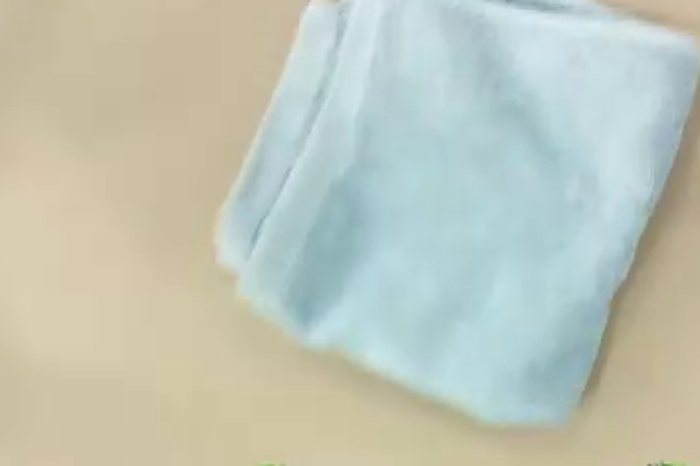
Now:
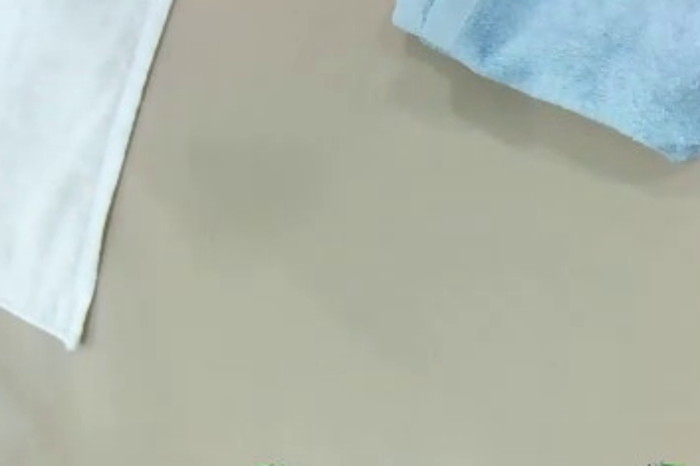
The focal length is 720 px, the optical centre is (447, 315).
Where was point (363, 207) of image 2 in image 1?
[221, 454]
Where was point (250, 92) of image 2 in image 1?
[104, 319]
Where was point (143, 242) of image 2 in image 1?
[33, 459]
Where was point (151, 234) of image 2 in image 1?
[38, 452]
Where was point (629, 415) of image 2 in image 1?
out of view
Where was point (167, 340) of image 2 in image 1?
out of view
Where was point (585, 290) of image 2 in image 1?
out of view
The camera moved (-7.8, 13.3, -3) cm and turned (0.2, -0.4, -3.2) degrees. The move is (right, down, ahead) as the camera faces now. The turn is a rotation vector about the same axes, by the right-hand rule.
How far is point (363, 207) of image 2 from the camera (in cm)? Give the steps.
In image 1: (221, 454)
Lens distortion: too large to triangulate
Depth by eye ≈ 40.9 cm
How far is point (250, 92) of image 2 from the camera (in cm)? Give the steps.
In image 1: (104, 319)
Lens distortion: too large to triangulate
Depth by eye ≈ 42.7 cm
